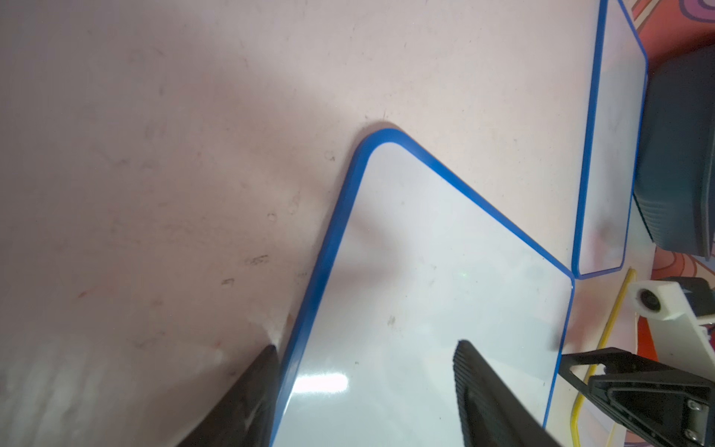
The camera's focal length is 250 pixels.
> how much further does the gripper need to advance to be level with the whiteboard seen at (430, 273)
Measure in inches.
2.0
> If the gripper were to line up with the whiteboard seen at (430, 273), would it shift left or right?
right
